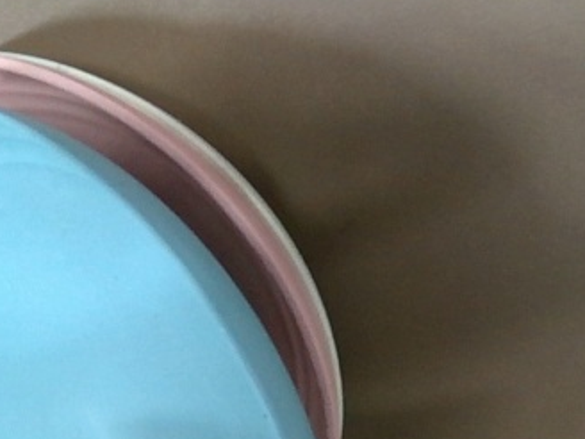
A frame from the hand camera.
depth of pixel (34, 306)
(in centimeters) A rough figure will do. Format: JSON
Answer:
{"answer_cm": 19}
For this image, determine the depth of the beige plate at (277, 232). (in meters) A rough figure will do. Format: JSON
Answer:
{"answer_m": 0.16}
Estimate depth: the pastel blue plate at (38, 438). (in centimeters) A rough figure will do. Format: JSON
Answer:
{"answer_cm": 21}
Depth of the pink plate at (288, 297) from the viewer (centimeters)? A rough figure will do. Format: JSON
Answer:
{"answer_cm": 16}
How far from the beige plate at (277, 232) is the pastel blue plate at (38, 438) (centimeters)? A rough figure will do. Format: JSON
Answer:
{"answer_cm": 10}
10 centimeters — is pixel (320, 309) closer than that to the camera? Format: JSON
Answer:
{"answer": false}
